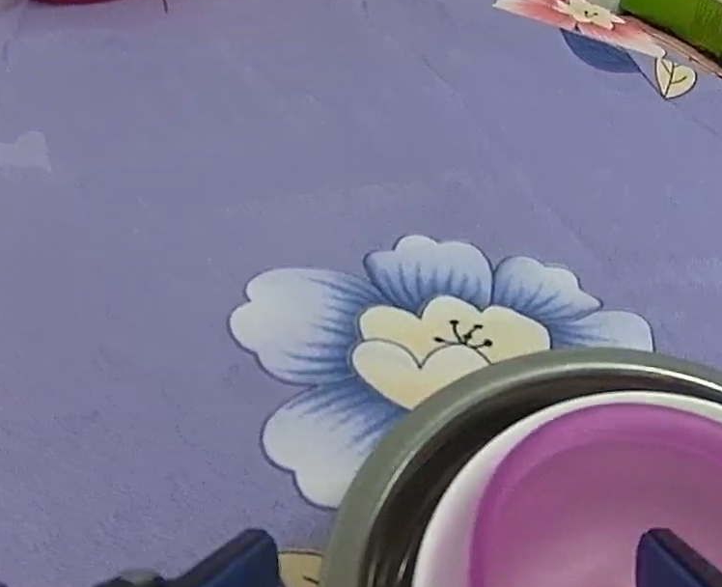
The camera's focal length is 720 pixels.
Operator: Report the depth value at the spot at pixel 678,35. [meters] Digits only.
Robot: 0.779
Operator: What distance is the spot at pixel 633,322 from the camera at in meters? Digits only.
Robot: 0.246
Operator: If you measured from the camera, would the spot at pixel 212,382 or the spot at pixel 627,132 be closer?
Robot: spot at pixel 212,382
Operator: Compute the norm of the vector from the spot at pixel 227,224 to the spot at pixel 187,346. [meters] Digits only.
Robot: 0.065
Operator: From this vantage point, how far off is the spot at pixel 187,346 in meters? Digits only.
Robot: 0.223
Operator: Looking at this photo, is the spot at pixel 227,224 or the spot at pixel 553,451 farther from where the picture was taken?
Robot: spot at pixel 227,224
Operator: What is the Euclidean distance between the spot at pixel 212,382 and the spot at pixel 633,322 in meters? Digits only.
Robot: 0.147
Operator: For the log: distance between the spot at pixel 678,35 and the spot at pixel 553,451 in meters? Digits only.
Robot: 0.803
